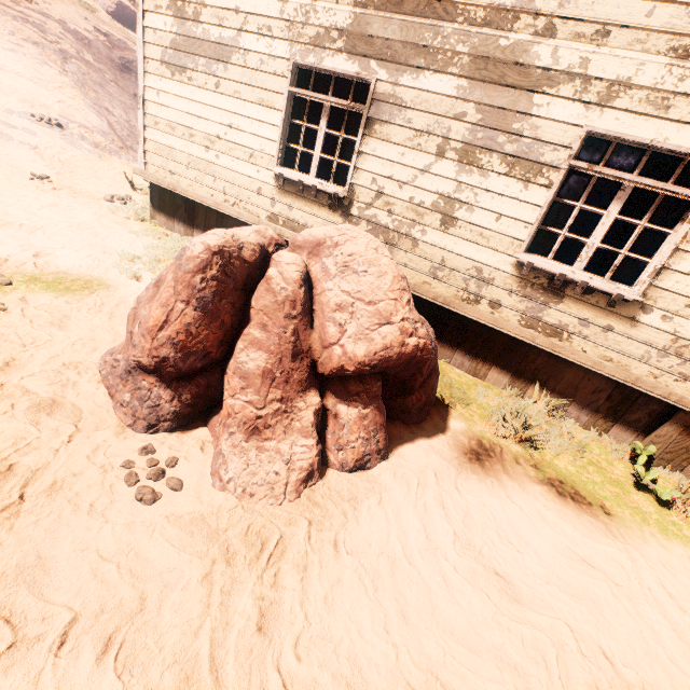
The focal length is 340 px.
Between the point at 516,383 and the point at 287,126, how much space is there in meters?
5.29

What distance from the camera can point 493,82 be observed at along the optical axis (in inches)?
159

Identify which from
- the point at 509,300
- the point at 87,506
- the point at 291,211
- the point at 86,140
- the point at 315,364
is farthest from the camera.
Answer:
the point at 86,140

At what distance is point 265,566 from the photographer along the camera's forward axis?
2.26 meters

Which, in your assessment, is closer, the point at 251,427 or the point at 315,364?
the point at 251,427

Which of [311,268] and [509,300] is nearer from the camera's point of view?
[311,268]

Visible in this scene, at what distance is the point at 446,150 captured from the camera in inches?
176

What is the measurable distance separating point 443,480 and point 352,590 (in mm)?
1455

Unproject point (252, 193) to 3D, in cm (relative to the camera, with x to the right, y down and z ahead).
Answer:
(-162, -266, 606)

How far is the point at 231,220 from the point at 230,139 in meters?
1.35

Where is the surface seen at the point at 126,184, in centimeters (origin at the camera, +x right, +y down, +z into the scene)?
(-624, -458, 987)

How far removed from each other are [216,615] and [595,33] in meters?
6.00

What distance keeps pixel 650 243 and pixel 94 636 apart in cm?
594

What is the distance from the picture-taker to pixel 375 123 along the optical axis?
477cm

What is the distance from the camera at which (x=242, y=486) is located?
266cm

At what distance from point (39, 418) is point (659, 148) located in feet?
20.9

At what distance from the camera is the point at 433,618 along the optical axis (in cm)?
227

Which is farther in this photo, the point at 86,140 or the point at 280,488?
the point at 86,140

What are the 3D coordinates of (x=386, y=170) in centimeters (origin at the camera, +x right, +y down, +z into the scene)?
(59, -247, 490)

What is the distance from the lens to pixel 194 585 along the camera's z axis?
81.5 inches

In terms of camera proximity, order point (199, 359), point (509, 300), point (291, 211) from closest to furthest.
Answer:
1. point (199, 359)
2. point (509, 300)
3. point (291, 211)

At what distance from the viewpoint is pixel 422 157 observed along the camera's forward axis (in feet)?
15.2

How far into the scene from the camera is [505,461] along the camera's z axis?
12.6ft
